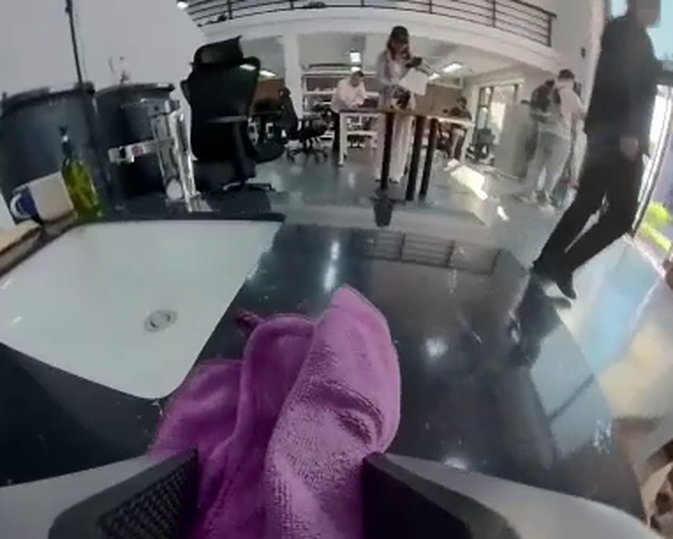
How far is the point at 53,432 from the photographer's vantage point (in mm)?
77

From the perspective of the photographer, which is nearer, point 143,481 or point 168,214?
point 143,481

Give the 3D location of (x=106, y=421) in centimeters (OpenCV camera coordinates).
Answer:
(-12.2, 7.9, 9.3)

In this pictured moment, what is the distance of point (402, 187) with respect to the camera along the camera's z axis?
279.7 centimetres

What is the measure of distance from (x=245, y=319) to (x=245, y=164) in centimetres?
136.9

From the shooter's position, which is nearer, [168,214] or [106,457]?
[106,457]

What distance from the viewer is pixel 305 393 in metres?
0.08

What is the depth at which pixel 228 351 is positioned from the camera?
0.15 meters

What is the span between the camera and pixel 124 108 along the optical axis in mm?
1295

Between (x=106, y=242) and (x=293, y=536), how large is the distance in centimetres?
46.0

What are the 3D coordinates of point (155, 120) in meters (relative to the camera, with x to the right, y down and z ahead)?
(-0.266, -0.250, 0.344)

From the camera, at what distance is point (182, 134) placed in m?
0.38

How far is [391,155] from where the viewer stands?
272.5 centimetres

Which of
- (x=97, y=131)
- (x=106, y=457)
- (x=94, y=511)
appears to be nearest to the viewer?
(x=94, y=511)

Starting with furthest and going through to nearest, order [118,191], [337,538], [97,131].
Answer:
1. [118,191]
2. [97,131]
3. [337,538]

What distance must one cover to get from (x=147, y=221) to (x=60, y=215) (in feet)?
0.88

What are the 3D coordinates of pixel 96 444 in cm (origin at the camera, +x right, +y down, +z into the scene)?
(-12.1, 8.7, 8.1)

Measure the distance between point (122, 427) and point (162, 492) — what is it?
0.276 ft

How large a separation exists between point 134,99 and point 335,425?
2123 millimetres

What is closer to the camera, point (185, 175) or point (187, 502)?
point (187, 502)

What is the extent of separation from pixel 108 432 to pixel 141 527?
0.10 meters

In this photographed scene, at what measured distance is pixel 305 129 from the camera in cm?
437.1

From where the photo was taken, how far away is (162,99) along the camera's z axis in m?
0.33
